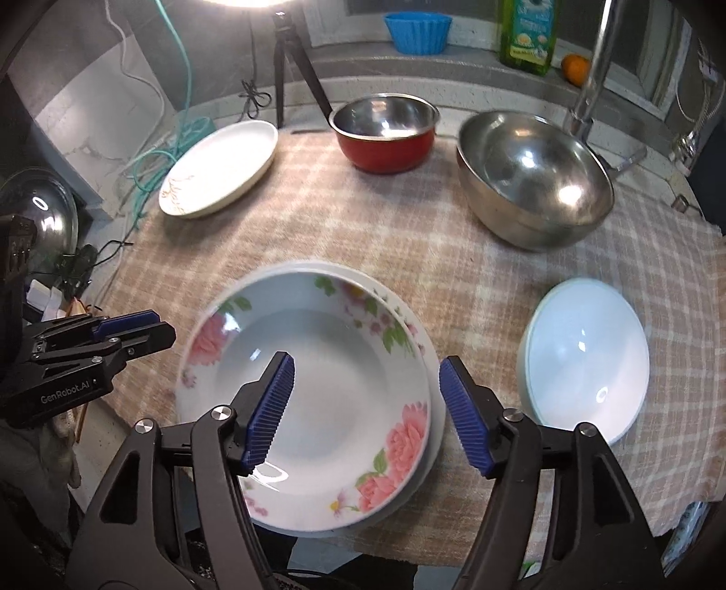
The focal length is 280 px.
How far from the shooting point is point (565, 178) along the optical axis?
0.630ft

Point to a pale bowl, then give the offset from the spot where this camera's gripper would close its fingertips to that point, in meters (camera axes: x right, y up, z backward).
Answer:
[586, 363], offset (0.162, -0.020, -0.022)

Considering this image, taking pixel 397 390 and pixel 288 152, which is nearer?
pixel 397 390

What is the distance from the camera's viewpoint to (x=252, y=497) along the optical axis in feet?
0.452

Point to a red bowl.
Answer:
[386,132]

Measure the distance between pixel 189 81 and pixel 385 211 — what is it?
0.572 m

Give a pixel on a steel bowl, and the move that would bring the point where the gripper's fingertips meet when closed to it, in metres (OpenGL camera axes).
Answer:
[531,182], offset (0.153, 0.133, -0.082)

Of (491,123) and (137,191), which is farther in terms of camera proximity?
(137,191)

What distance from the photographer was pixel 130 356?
12.5cm

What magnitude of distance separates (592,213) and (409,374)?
194 millimetres

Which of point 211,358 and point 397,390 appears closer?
point 397,390

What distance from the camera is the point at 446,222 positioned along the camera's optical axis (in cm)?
23.6

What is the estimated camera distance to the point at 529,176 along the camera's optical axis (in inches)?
8.32

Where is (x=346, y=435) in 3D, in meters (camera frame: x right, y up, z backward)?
(-0.012, -0.100, -0.169)

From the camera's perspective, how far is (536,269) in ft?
0.682

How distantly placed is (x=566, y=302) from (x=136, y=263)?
0.457 metres

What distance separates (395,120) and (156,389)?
383 mm

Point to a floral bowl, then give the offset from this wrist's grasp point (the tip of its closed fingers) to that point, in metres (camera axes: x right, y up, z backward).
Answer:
[327,386], offset (-0.027, -0.033, -0.058)

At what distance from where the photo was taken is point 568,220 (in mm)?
187

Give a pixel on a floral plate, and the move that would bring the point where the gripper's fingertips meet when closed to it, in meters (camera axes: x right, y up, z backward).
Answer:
(409, 313), offset (0.029, 0.019, -0.054)

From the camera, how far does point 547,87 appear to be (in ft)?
0.918

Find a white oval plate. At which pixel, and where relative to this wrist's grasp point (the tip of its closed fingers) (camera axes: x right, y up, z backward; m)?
(223, 168), offset (-0.195, 0.200, -0.198)

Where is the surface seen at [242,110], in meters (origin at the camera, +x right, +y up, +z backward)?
(-0.253, 0.369, -0.460)
